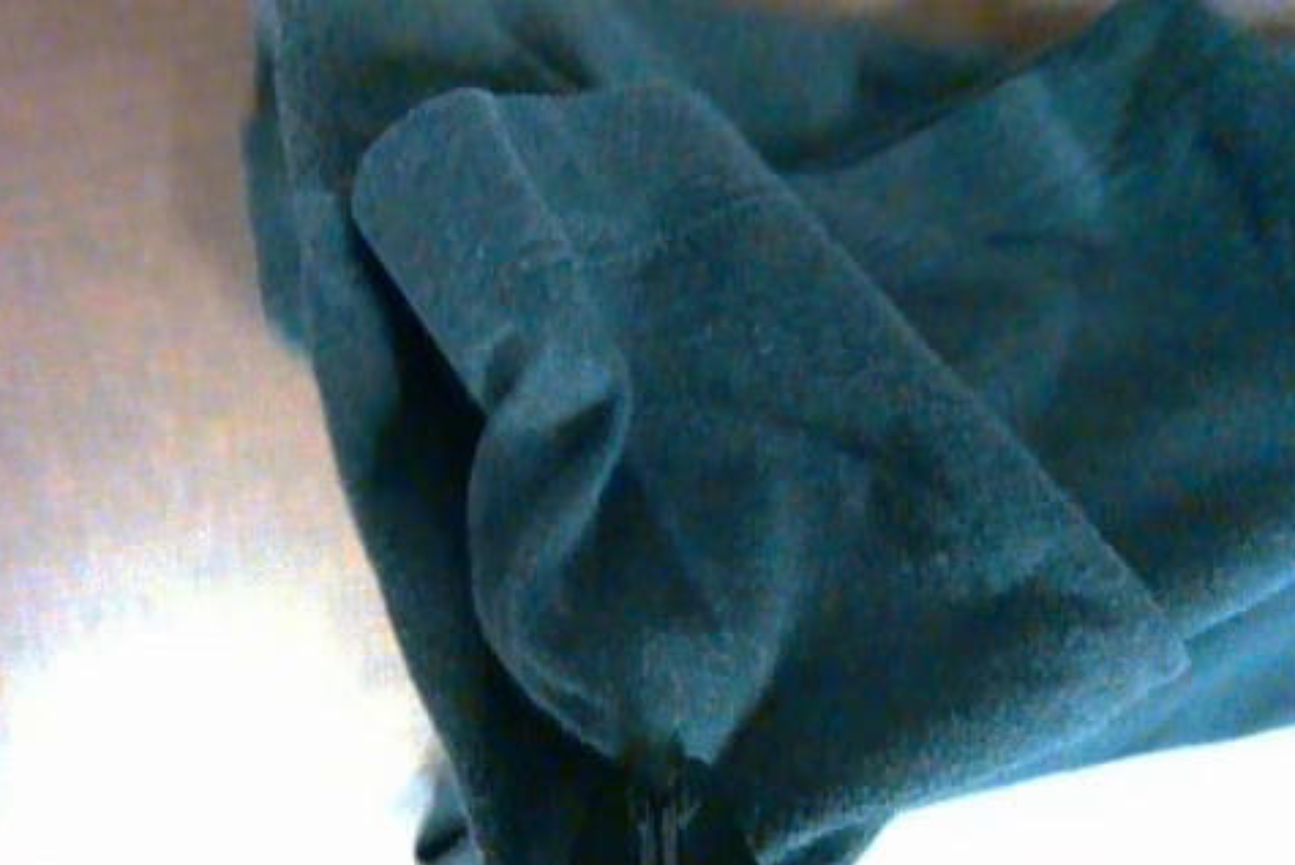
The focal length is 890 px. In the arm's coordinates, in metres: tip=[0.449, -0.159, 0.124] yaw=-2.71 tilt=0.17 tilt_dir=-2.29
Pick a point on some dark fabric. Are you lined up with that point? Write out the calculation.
Dark fabric: pixel (931, 394)
Spot straight below the gripper: (583, 428)
Offset right in the image: about 0.073 m
Offset up in the image: about 0.016 m
Image right, in the arm's axes = (cos(yaw), sin(yaw)) = (cos(-2.71), sin(-2.71)) = (-0.908, -0.418)
Image up, in the arm's axes = (-sin(yaw), cos(yaw)) = (0.418, -0.908)
Move = offset right * image right + offset up * image up = 0.073 * (-0.908, -0.418) + 0.016 * (0.418, -0.908) = (-0.060, -0.045) m
Goal = tip + move = (0.449, -0.159) + (-0.060, -0.045) = (0.389, -0.204) m
Distance to move = sqrt((-0.060)^2 + (-0.045)^2) = 0.075 m
Lined up (within 0.02 m)? 0.075 >= 0.02, so no
